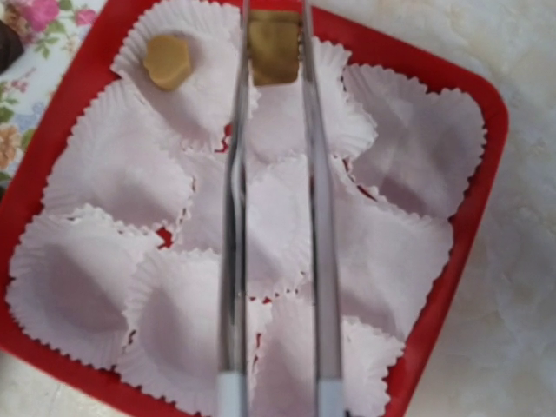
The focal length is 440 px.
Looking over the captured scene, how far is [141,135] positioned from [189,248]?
0.069m

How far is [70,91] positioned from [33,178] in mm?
42

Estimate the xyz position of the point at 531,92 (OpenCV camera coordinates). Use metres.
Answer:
(0.151, -0.068, 0.233)

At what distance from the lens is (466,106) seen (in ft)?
0.630

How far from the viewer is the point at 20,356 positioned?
0.160m

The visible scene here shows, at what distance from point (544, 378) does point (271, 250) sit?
16.7 cm

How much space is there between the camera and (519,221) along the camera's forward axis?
0.224 meters

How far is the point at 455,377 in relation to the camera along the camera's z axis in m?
0.213

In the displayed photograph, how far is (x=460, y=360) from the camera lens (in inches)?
8.45

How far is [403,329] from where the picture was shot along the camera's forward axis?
0.193 metres

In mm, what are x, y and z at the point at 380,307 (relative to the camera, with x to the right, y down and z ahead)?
(52, 48, 209)

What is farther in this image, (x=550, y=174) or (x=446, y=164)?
(x=550, y=174)

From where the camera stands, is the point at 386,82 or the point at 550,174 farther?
the point at 550,174

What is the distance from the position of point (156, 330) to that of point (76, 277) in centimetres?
5.0

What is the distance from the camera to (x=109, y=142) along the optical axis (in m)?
0.223

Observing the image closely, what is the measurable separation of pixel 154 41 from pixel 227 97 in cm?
4.8

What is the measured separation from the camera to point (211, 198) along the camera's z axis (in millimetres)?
207

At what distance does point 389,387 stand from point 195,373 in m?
0.093

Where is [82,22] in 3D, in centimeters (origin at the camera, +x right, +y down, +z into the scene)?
(-11.1, -10.9, 23.5)

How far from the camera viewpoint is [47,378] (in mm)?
213
